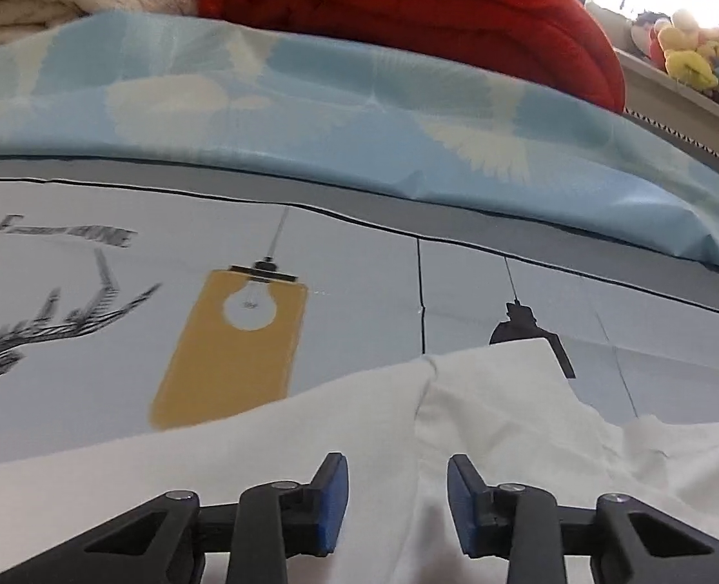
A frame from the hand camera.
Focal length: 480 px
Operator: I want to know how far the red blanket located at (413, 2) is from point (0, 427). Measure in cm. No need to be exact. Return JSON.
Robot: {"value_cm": 55}
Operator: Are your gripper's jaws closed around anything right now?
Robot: No, the jaws are apart with nothing held between them.
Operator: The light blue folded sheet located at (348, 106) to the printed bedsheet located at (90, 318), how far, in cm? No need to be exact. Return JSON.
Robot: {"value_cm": 34}
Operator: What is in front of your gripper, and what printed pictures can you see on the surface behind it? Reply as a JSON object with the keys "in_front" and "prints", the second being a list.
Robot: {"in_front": "plain white cloth", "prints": ["hanging light bulb on a mustard-yellow shape", "black hanging lamp", "dark antler-like or branch-like shape"]}
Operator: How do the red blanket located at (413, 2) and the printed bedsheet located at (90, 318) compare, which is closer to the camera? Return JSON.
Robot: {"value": "printed bedsheet"}
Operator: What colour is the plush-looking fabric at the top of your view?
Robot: It is red.
